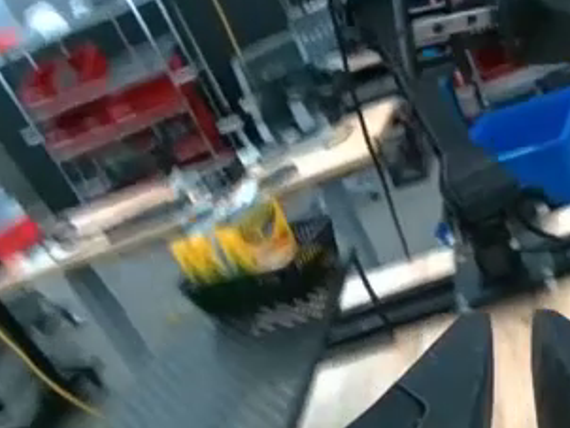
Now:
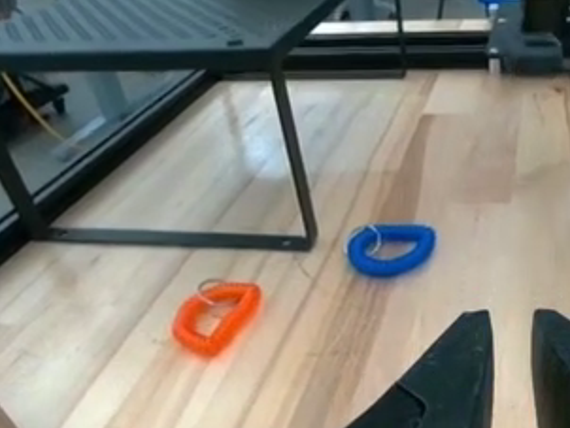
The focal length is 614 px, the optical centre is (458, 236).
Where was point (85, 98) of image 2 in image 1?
[119, 369]
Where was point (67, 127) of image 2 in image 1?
[108, 403]
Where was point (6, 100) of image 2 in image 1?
[47, 400]
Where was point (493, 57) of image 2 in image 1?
[463, 304]
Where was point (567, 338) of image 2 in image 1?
on the gripper
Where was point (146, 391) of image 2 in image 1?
out of view
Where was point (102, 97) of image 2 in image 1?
[135, 364]
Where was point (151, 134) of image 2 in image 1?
out of view
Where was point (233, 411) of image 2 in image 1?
out of view
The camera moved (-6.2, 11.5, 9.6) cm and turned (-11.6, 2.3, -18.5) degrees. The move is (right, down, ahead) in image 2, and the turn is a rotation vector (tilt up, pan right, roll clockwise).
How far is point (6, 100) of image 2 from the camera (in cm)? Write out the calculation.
Same point in image 1: (47, 400)
Lens distortion: too large to triangulate
Estimated depth ~ 244.4 cm
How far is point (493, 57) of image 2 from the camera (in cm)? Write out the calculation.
Same point in image 1: (463, 304)
Lens distortion: small
Without the rotation = (463, 304) rotated by (11.6, -2.3, 18.5) degrees = (437, 176)
Disparity in y = 176 - 57 = 119 px
Pixels from centre = 176 - 236 = -60 px
Depth = (focal length * move down - pixels from centre * move ahead) / disparity = (614 * 11.5 - (-60) * 9.6) / 119 = (7061 - (-576)) / 119 = 7637 / 119 = 64.2 cm
